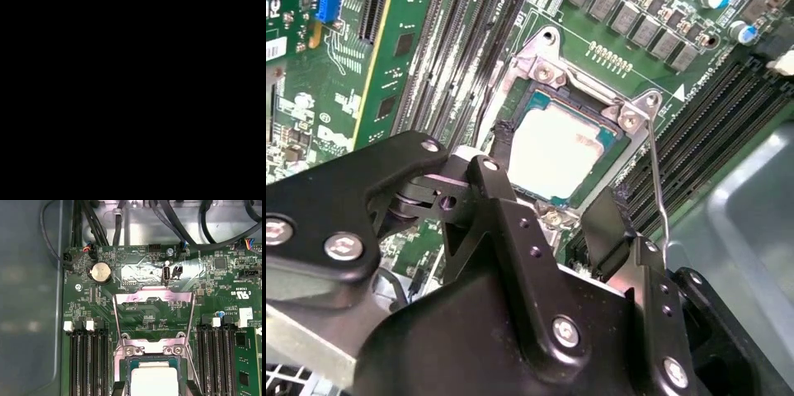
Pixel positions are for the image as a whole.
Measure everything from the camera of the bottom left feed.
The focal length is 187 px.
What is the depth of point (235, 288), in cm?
18.9
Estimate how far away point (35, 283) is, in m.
0.15
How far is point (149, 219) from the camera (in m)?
0.21
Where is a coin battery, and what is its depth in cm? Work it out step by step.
Pixel: (99, 272)
Endpoints: (94, 264), (106, 282)
Apparent size = √((106 - 94)² + (282 - 264)²) = 22 px
Real size ≈ 2.2 cm
Depth = focal length · real size / apparent size = 187 · 2.2 / 22 = 18.7 cm
